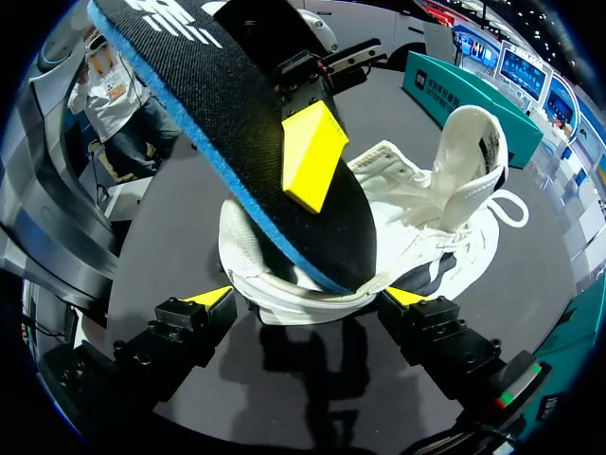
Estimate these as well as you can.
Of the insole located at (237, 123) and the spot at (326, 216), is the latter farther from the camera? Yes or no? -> yes
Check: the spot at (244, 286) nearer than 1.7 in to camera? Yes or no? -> no
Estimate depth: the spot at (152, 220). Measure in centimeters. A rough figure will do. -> 24 cm
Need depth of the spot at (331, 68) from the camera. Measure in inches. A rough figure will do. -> 4 in
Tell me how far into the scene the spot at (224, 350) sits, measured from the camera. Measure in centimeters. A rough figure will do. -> 15 cm
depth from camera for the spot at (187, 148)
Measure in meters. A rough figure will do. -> 0.34 m
